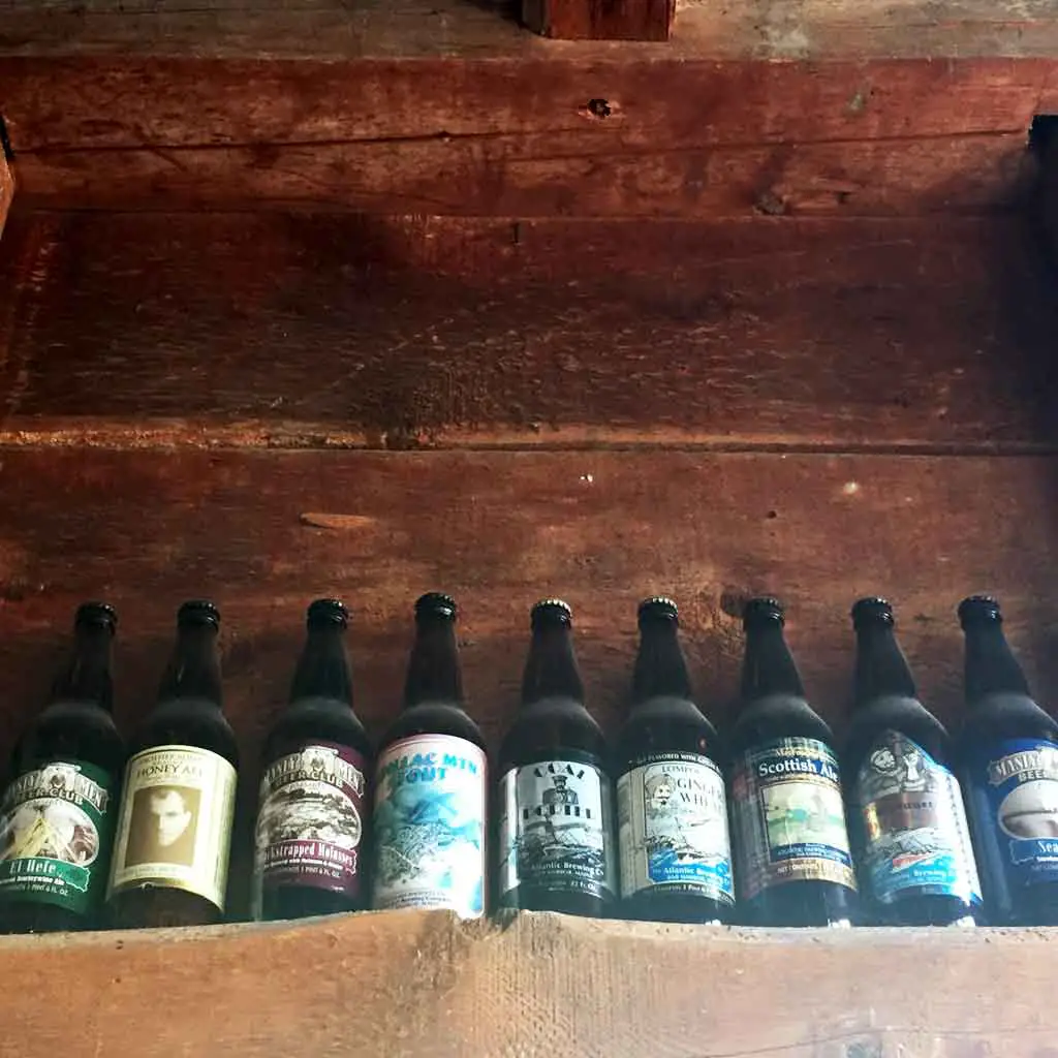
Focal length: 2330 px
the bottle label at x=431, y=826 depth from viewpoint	1.48 meters.
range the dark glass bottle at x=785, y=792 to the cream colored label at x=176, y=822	0.39 meters.
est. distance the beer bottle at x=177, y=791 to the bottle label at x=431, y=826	0.16 meters.
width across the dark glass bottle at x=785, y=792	0.07 meters.
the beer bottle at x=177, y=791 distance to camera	1.49 meters.
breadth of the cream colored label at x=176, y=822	0.09 meters.
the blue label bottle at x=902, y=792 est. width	0.07 meters.
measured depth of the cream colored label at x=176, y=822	1.48 meters.
